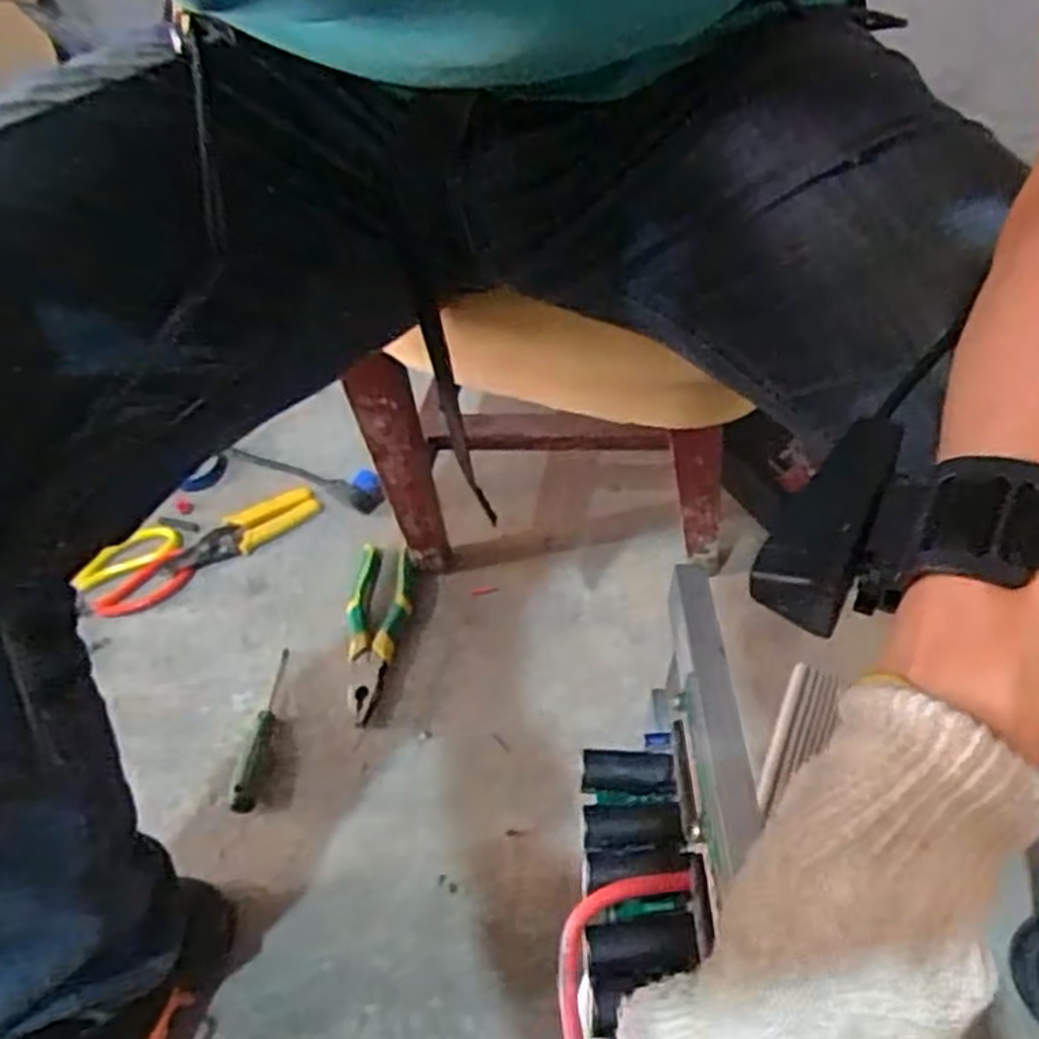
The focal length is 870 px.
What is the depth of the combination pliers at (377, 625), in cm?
82.1
